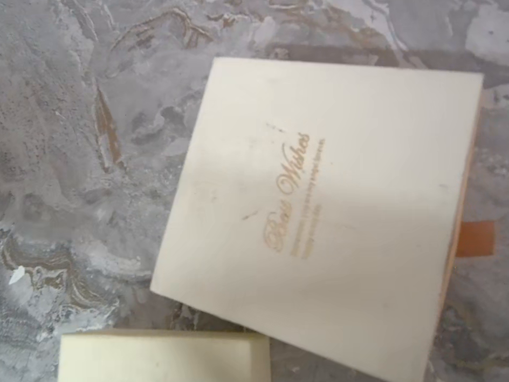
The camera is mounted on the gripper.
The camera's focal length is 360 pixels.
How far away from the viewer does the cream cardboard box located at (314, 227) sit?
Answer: ~12.4 cm
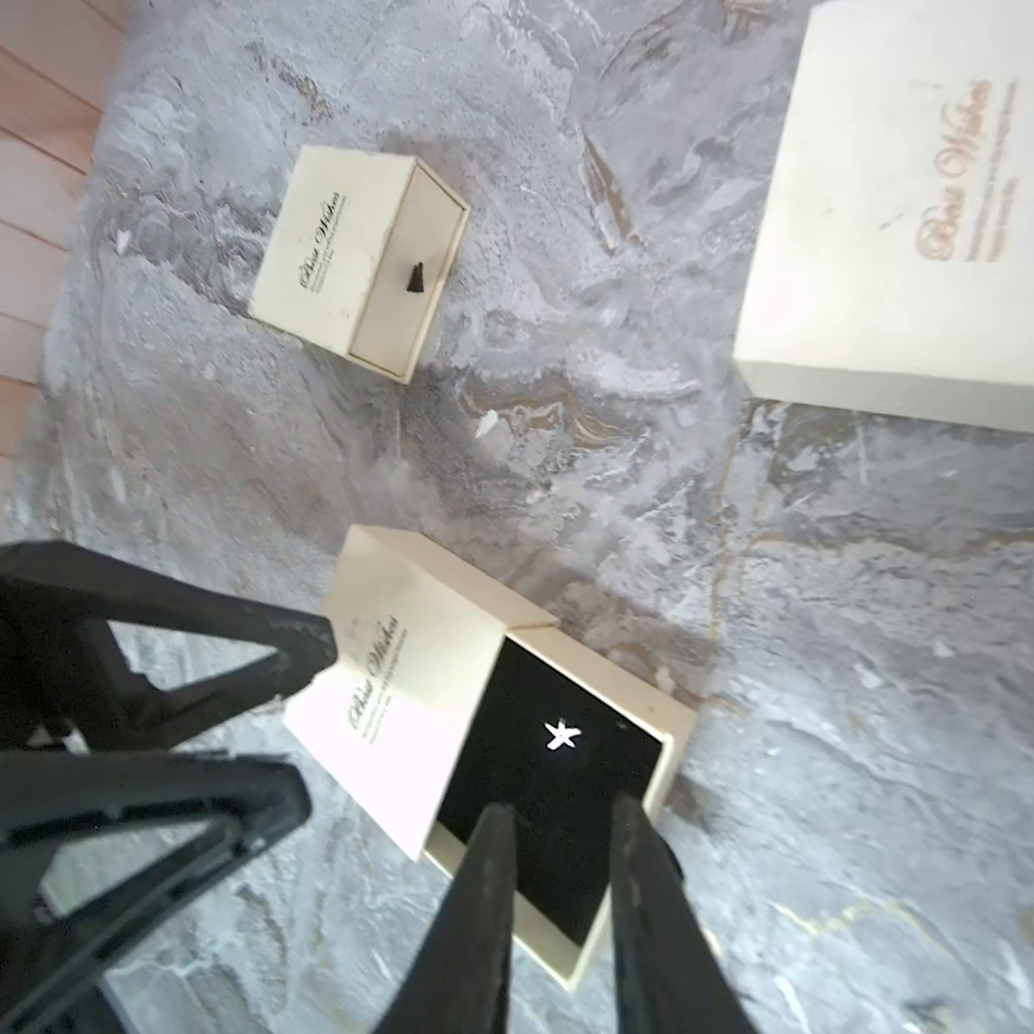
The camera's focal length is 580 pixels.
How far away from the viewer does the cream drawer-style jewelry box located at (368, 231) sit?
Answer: ~23.6 cm
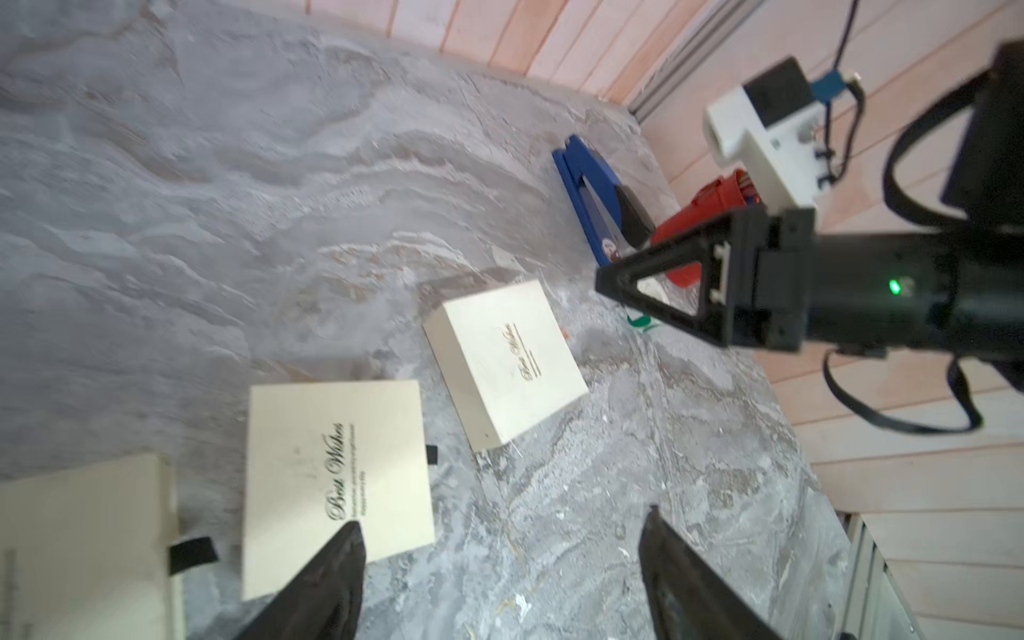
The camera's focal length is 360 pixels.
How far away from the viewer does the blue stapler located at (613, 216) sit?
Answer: ~38.0 cm
